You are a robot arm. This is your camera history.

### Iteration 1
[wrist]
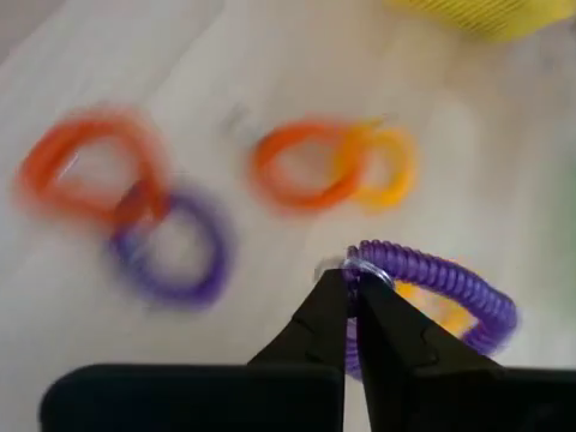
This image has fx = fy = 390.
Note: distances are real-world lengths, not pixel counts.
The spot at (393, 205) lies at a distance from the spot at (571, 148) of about 21 centimetres.

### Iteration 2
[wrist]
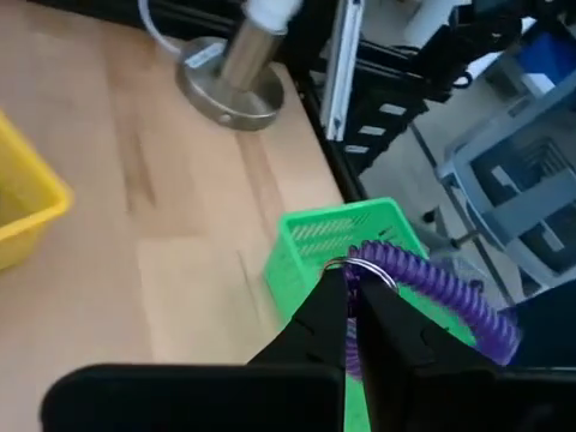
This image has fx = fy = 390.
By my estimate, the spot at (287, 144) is 38 centimetres from the camera.
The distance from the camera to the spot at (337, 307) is 8 centimetres.
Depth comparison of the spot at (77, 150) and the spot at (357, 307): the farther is the spot at (77, 150).

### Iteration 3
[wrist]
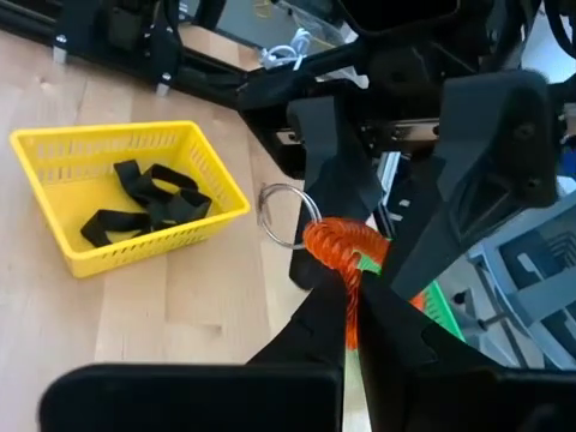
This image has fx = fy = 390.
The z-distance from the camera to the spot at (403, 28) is 14 centimetres.

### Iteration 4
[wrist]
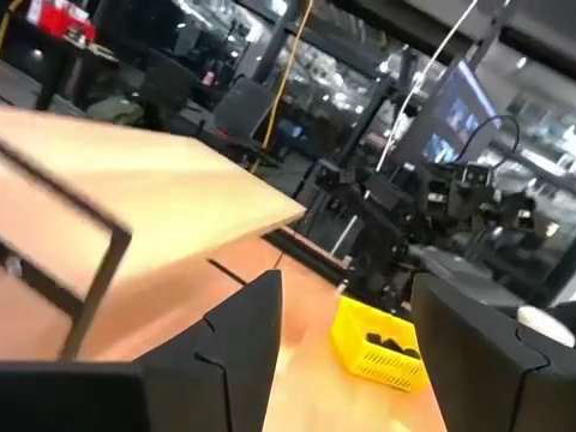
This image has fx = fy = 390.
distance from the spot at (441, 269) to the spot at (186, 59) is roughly 278 centimetres
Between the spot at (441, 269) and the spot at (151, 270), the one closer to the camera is the spot at (151, 270).
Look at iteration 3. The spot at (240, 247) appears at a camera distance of 36 centimetres.
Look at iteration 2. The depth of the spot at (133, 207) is 27 centimetres.
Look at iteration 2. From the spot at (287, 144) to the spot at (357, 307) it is 30 centimetres.
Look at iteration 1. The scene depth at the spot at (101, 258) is 14 centimetres.
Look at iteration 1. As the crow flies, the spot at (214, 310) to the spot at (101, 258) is 4 centimetres.
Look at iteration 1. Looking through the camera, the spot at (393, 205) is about 20 centimetres away.
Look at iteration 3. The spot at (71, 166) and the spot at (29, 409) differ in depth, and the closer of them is the spot at (29, 409).
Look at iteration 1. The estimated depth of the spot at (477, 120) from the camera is 26 centimetres.
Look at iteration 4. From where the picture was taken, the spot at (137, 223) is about 26 centimetres away.
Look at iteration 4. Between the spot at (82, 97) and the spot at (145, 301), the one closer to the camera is the spot at (145, 301).
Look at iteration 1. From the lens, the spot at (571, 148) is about 31 centimetres away.
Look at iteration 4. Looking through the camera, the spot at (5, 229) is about 19 centimetres away.
